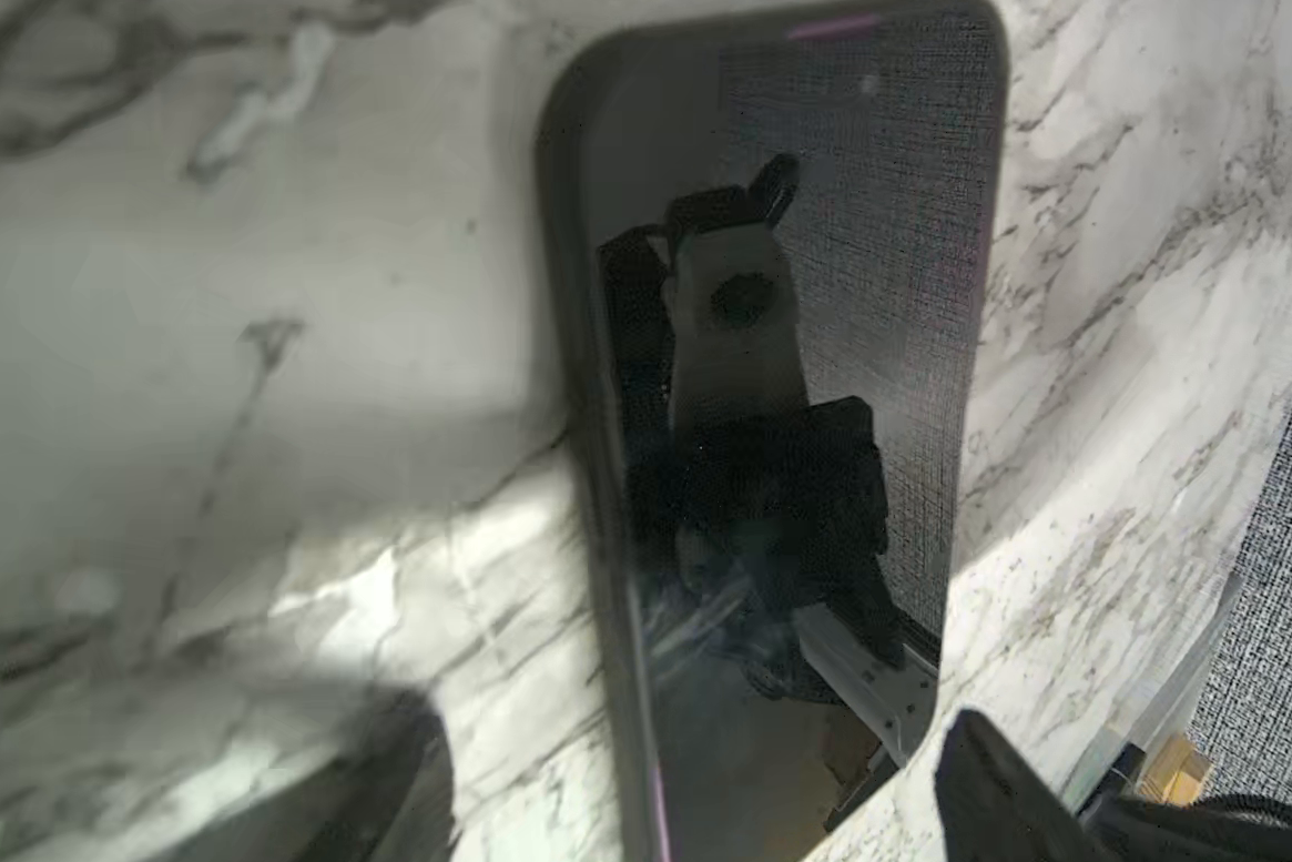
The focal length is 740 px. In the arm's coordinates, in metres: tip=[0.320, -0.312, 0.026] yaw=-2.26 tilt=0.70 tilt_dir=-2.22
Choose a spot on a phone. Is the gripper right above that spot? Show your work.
Phone: pixel (764, 155)
Going straight down, the gripper lands at: (611, 684)
Error right in the picture ~ 0.023 m
Error up in the picture ~ 0.066 m
Picture right, in the arm's axes = (cos(yaw), sin(yaw)) = (cos(-2.26), sin(-2.26)) = (-0.636, -0.772)
Picture up, in the arm's axes = (-sin(yaw), cos(yaw)) = (0.772, -0.636)
Move = error right * picture right + error up * picture up = 0.023 * (-0.636, -0.772) + 0.066 * (0.772, -0.636) = (0.036, -0.060) m
New position = tip + move = (0.320, -0.312) + (0.036, -0.060) = (0.356, -0.372) m
Distance to move = sqrt(0.036**2 + (-0.060)**2) = 0.070 m
Lined up (within 0.02 m)? 0.070 >= 0.02, so no
